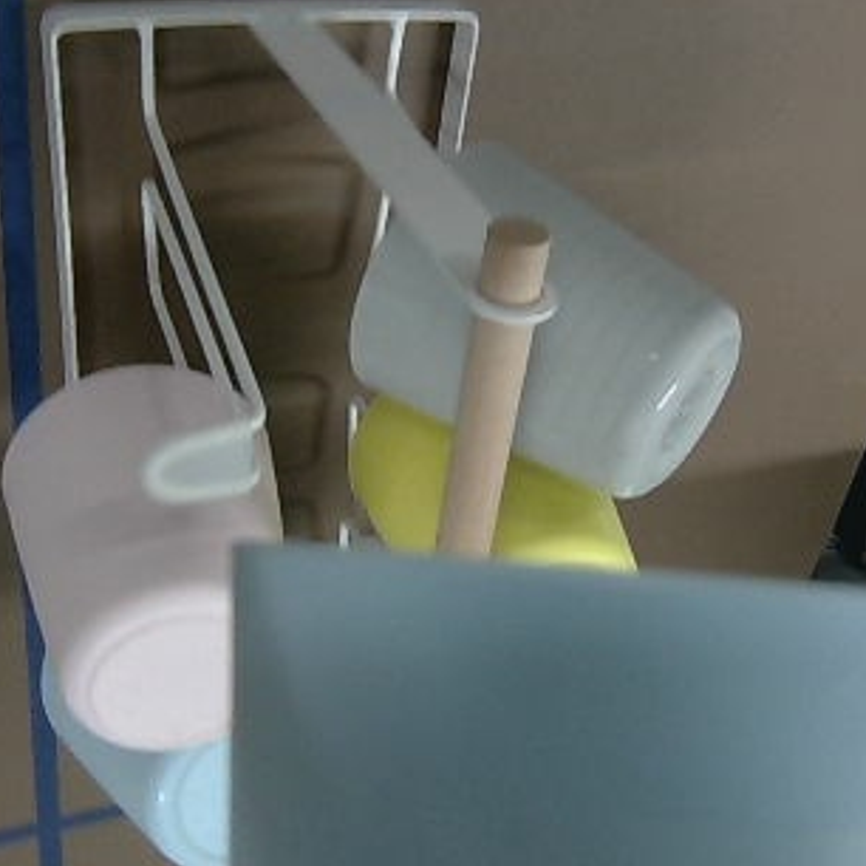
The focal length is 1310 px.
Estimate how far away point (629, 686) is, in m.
0.115
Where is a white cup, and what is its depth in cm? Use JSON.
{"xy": [125, 567], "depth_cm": 30.9}
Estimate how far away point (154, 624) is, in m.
0.304
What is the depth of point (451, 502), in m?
0.300
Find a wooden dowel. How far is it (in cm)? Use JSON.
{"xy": [513, 261], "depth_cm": 26.0}
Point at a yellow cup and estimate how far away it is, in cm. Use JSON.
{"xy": [558, 519], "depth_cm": 34.9}
